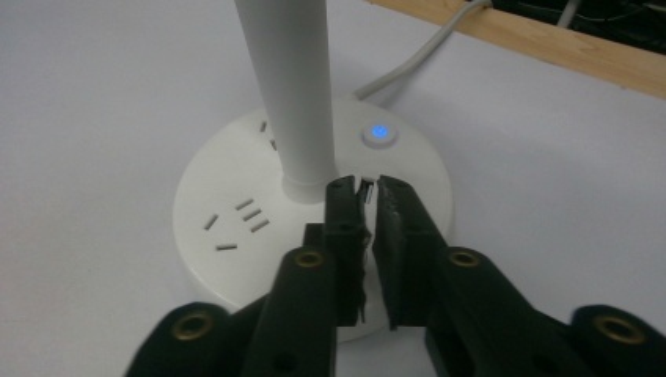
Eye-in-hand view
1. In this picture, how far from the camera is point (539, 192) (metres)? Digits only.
0.172
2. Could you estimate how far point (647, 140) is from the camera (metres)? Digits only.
0.192
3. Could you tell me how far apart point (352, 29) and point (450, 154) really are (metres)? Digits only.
0.151
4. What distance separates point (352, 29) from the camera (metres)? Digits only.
0.279
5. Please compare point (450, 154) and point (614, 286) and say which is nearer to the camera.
point (614, 286)
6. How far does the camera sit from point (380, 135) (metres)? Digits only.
0.155
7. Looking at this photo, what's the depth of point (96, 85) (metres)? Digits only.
0.244
